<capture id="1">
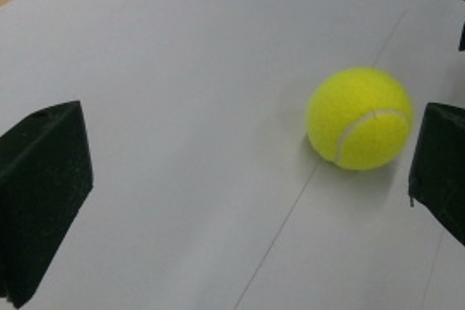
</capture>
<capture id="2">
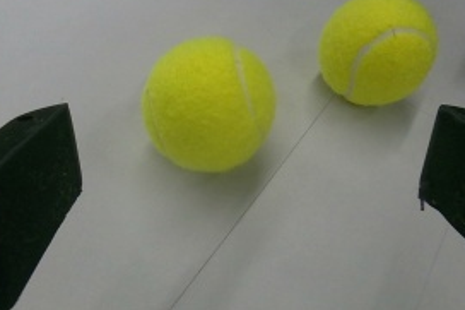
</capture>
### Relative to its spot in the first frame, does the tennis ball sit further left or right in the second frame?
left

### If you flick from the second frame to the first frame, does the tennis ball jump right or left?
right

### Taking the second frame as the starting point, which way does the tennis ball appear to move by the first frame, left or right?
right

